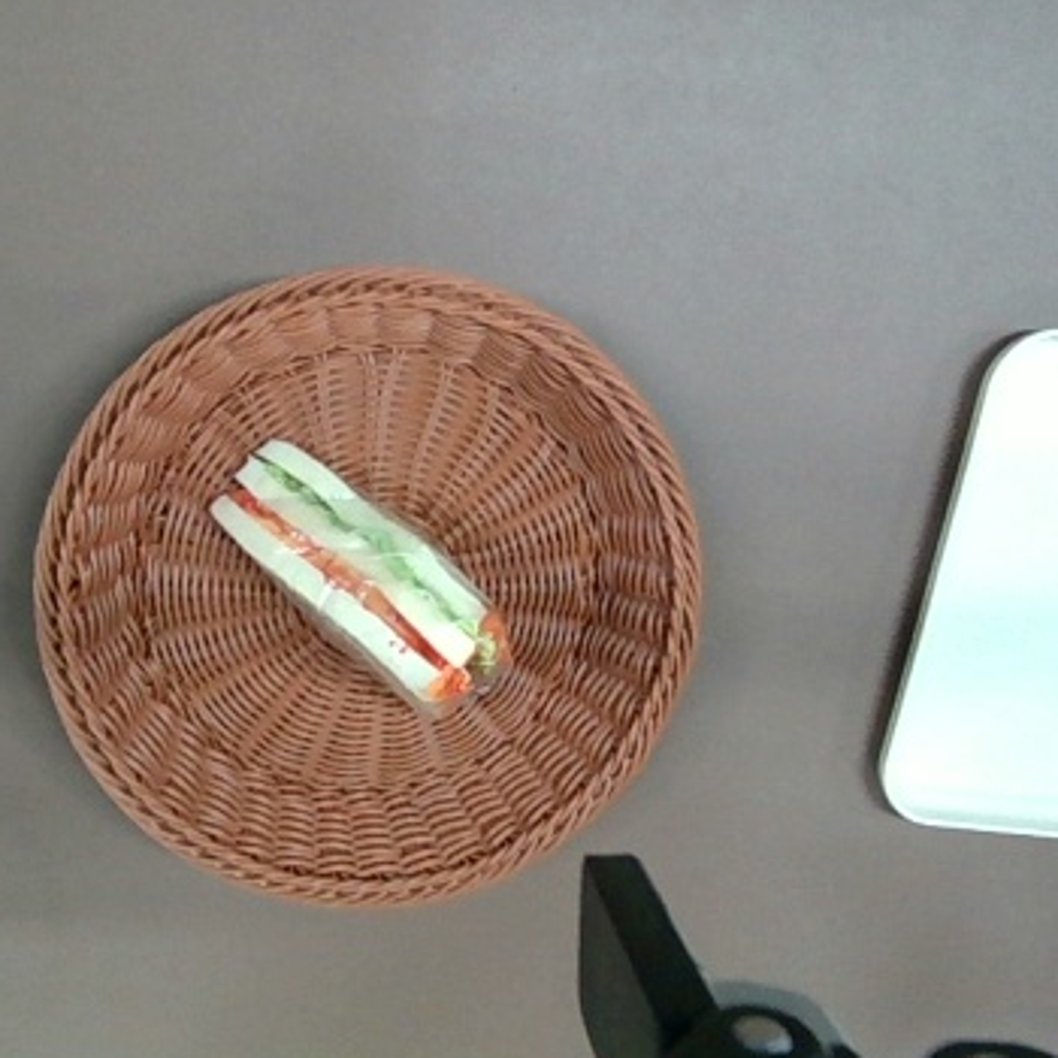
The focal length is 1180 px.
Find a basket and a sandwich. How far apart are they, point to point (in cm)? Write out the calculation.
Basket: pixel (173, 745), depth ≈ 55.4 cm
Sandwich: pixel (364, 578), depth ≈ 48.0 cm
Difference across the image ≈ 12.5 cm
Depth difference = 55.4 - 48.0 = 7.4 cm
Total distance = √(difference across the image² + depth difference²) = √(12.5² + 7.4²) = 14.5 cm
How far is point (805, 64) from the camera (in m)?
0.54
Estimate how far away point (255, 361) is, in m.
0.52
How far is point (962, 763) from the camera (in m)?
0.62
